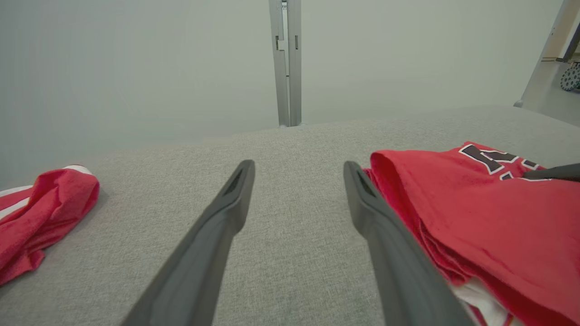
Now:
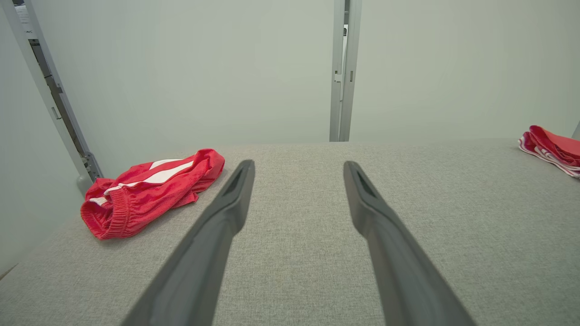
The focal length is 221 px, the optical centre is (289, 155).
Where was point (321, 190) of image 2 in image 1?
[250, 217]
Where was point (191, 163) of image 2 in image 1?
[28, 199]
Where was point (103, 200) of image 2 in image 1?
out of view
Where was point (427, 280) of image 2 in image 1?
on the gripper
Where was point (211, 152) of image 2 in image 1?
[63, 175]
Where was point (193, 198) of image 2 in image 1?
[27, 265]
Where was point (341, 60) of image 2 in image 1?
[282, 22]
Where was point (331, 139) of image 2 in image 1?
[280, 122]
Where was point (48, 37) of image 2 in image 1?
out of view
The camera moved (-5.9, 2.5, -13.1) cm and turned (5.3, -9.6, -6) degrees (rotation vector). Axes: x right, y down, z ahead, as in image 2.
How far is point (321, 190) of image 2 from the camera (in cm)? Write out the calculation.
Match in image 1: (250, 217)
Lens distortion: small
With the camera's turn undone = (250, 217) rotated by (-5.3, 9.6, 6) degrees = (279, 236)
Parallax in y = 236 - 190 = 46 px
Pixels from centre = 236 - 155 = 81 px
Depth = (focal length * move down - pixels from centre * move ahead) / parallax = (221 * 2.5 - 81 * (-13.1)) / 46 = (552.5 - (-1061.1)) / 46 = 1613.6 / 46 = 35.1 cm
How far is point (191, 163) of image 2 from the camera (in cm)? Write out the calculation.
Match in image 1: (28, 199)
Lens distortion: too large to triangulate
Depth ≈ 37.7 cm
